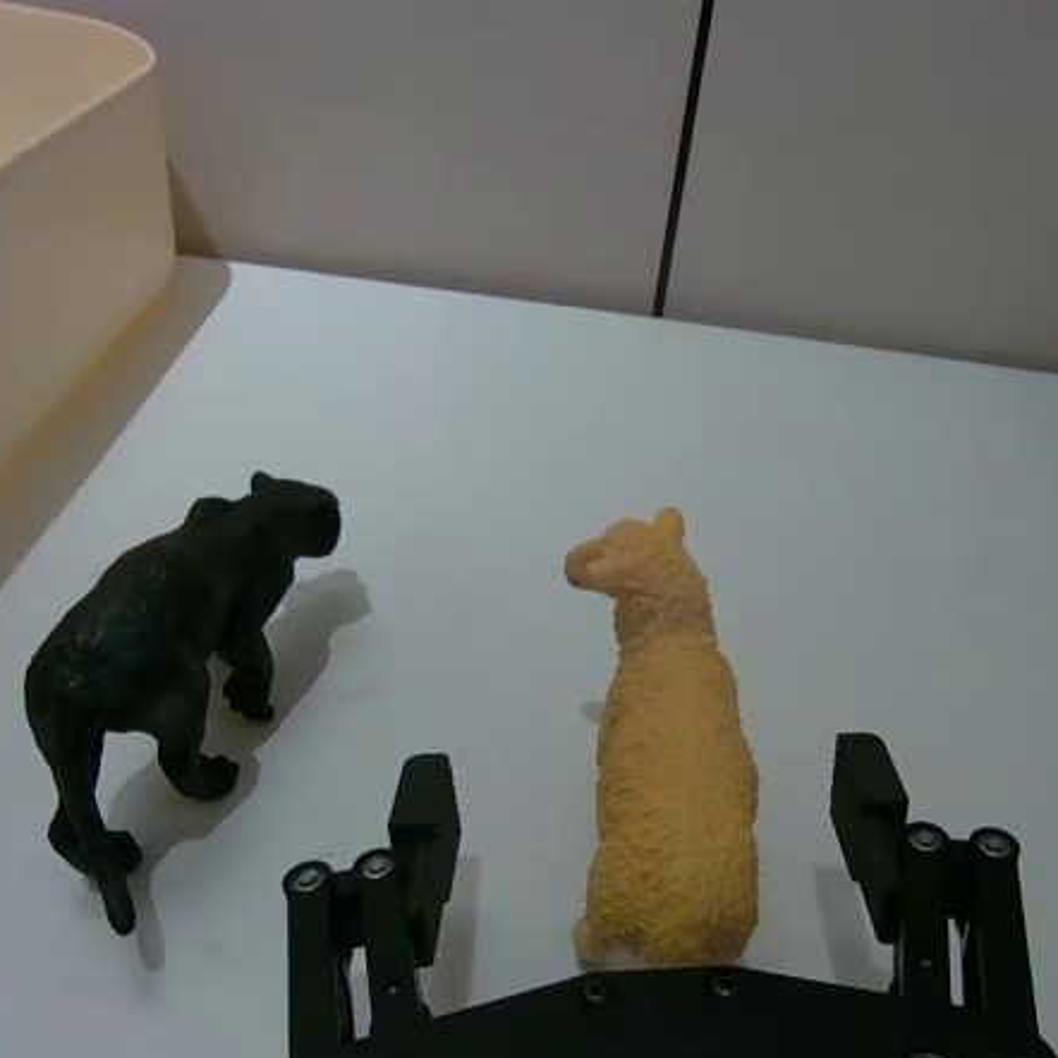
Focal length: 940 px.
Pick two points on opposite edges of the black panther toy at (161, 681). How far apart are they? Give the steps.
Actual size ≈ 9.1 cm
Endpoints: (49, 839), (304, 481)
Size in the image = √((304 − 49)² + (839 − 481)²) = 440 px
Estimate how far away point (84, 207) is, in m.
0.275
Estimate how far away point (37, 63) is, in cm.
33.4
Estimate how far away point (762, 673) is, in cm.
25.9
